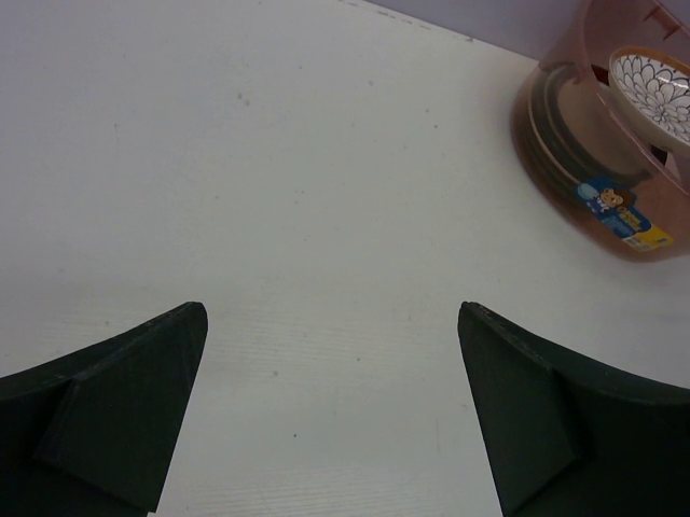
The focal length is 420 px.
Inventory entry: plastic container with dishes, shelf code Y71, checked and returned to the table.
camera distance: the surface at (315, 205) less than the plastic bin seen at (541, 134)? Return a boolean.
Answer:
True
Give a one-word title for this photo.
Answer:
Tabletop
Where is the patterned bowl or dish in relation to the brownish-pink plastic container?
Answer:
The patterned dish is inside the brownish-pink plastic container.
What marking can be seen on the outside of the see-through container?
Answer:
It has a blue and yellow sticker with a cartoon character on it.
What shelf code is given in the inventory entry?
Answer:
The shelf code is Y71.
